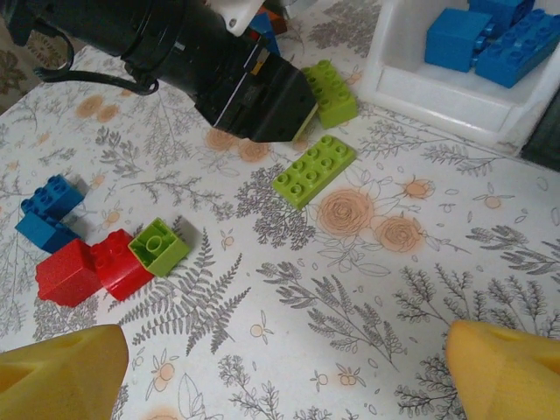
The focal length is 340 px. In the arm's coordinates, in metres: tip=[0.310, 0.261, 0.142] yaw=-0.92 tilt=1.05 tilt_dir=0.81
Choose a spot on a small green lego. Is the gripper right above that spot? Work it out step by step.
Small green lego: at (159, 247)
Going straight down, the gripper lands at: (344, 389)
Offset right in the image ≈ -0.123 m
Offset up in the image ≈ 0.098 m
Image right, in the arm's axes = (cos(yaw), sin(yaw)) = (cos(-0.92), sin(-0.92)) = (0.606, -0.796)
Image up, in the arm's axes = (-sin(yaw), cos(yaw)) = (0.796, 0.606)
Move = offset right * image right + offset up * image up = -0.123 * (0.606, -0.796) + 0.098 * (0.796, 0.606) = (0.003, 0.157) m
Target = tip + move = (0.310, 0.261) + (0.003, 0.157) = (0.313, 0.418) m
Distance to move = sqrt(0.003^2 + 0.157^2) = 0.157 m
Lined up (within 0.02 m)? 0.157 >= 0.02, so no
